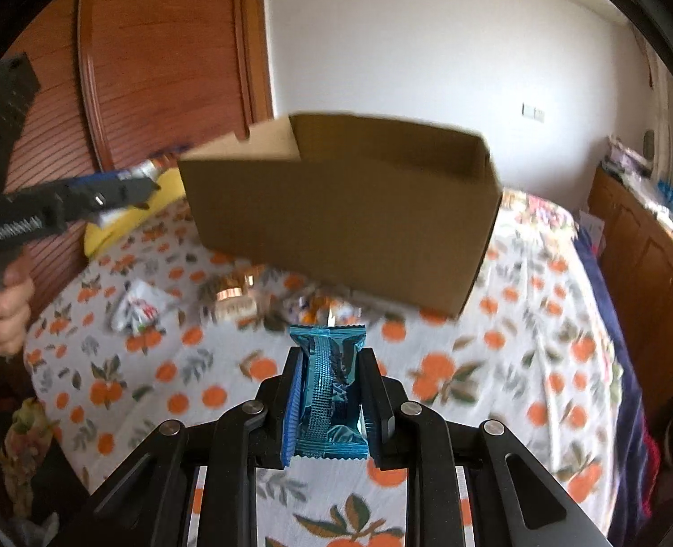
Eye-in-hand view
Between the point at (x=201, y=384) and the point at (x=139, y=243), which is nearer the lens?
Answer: point at (x=201, y=384)
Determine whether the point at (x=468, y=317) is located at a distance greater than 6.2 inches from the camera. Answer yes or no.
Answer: yes
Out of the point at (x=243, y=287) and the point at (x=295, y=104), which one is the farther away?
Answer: point at (x=295, y=104)
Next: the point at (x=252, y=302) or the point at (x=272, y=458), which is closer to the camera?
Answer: point at (x=272, y=458)
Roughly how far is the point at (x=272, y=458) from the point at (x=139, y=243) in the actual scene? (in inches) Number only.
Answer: 16.4
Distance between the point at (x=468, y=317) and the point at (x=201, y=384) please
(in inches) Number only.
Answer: 9.3
